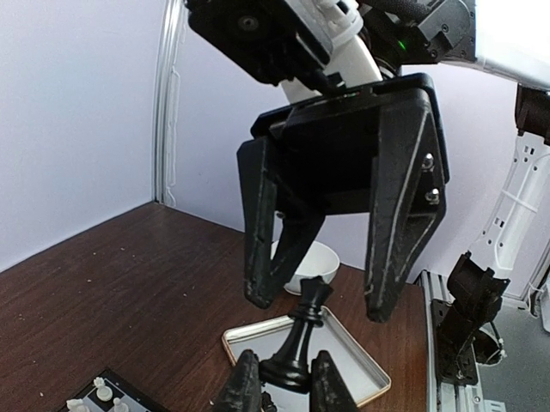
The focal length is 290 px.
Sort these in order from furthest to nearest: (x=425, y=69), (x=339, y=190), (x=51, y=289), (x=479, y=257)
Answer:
(x=425, y=69), (x=51, y=289), (x=479, y=257), (x=339, y=190)

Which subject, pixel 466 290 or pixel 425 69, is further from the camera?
pixel 425 69

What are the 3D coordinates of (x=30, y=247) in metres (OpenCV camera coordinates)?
(-0.513, 0.067, 0.432)

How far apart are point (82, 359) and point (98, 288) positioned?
145 mm

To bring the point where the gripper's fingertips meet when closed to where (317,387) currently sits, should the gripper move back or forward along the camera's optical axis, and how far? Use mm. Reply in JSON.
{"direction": "back", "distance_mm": 22}

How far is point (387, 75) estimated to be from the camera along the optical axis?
155 millimetres

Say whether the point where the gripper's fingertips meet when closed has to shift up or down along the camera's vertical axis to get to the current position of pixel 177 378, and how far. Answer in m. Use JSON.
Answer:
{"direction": "down", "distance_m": 0.140}

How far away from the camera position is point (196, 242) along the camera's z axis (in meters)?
0.580

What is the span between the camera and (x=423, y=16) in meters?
0.145

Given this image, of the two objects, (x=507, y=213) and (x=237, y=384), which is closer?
(x=237, y=384)

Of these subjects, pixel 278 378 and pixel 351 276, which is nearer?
pixel 278 378

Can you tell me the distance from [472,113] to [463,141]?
0.059 m

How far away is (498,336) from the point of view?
0.391m

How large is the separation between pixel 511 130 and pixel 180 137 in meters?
0.787

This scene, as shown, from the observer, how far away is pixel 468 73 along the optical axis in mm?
438

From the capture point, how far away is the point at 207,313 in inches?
15.80

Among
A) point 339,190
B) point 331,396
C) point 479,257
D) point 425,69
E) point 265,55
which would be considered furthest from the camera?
point 425,69

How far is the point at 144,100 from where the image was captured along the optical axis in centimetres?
64.5

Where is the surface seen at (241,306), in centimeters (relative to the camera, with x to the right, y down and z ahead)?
(-6.3, 14.2, 42.9)

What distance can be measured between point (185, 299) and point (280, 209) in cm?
32.9

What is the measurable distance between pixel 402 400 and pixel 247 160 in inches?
13.66

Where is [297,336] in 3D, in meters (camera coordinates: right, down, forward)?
(0.005, 0.039, 0.088)

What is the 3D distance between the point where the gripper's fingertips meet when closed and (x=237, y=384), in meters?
0.028

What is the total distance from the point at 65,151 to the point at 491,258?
768 mm

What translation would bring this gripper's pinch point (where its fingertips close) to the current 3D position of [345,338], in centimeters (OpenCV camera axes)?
(8.9, 12.4, 28.8)

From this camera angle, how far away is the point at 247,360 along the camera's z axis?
0.083m

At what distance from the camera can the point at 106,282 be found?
411 mm
